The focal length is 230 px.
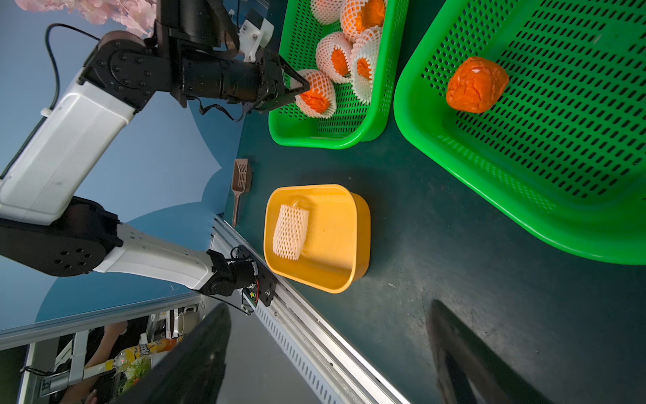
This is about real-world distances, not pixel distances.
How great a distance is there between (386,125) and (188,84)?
1.010ft

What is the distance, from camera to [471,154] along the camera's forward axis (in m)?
0.280

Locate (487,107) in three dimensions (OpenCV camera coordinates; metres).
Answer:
(0.198, -0.092, 0.272)

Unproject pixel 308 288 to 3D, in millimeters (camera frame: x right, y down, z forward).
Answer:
(-31, 199, 490)

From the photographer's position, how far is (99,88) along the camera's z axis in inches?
10.18

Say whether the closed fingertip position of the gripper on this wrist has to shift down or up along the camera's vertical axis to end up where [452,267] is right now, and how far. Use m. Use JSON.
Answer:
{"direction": "down", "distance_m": 0.049}

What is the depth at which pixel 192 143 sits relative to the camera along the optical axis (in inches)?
28.78

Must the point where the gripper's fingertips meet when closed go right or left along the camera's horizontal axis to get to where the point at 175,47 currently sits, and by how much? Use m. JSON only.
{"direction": "left", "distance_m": 0.179}

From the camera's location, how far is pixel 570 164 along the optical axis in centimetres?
24.3

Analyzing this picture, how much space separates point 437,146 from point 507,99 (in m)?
0.129

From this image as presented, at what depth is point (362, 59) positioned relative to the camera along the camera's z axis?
1.110 ft

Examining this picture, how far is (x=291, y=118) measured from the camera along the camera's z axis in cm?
49.8

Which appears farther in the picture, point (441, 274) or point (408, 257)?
point (408, 257)

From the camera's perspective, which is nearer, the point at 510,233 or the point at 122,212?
the point at 510,233

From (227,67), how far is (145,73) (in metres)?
0.095

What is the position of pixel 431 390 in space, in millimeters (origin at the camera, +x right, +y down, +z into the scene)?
(149, 257, 311)

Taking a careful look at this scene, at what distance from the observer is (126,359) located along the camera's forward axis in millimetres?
837

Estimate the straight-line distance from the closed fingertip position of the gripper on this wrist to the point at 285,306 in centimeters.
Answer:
49.8

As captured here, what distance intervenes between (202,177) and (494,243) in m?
0.806

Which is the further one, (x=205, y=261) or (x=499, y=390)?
(x=205, y=261)

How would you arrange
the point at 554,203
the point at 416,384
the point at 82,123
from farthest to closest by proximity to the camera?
the point at 416,384 > the point at 82,123 > the point at 554,203

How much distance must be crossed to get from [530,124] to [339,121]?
0.981ft

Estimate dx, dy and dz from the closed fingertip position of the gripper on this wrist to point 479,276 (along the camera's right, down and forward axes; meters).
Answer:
(0.199, 0.052, 0.194)

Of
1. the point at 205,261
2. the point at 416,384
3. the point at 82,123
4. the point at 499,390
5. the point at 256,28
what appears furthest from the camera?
the point at 205,261

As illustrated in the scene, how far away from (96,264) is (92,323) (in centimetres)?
50.3

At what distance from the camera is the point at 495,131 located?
11.62 inches

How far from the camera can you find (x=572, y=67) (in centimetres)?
24.8
